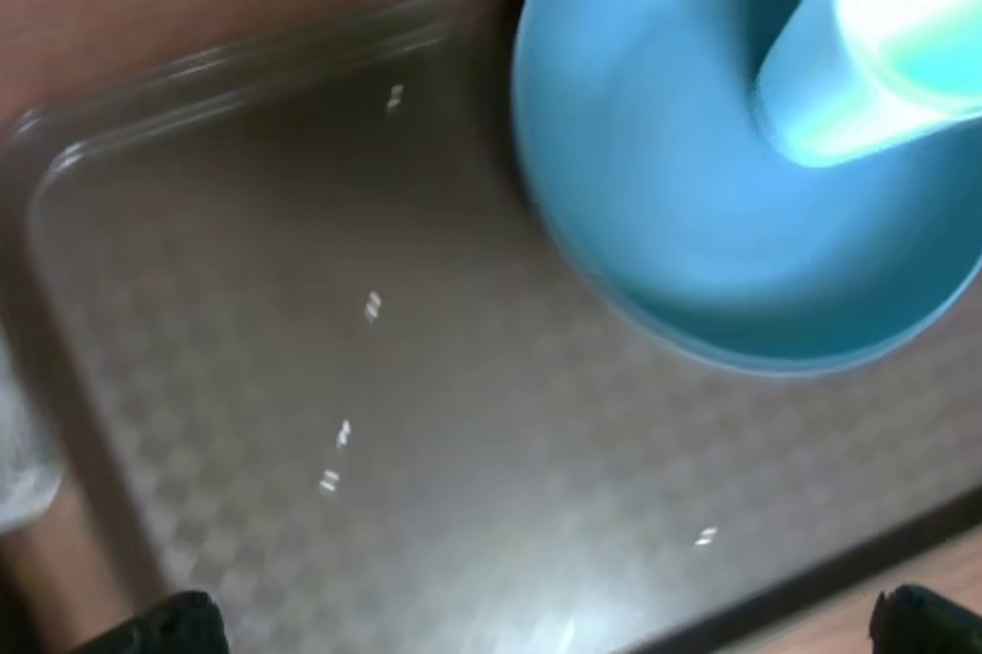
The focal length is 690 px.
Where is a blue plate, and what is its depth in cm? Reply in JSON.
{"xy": [786, 265], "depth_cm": 30.4}
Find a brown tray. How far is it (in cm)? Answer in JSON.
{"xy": [489, 509], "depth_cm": 28.7}
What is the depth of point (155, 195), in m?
0.269
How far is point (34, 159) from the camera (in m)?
0.261
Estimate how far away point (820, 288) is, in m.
0.301
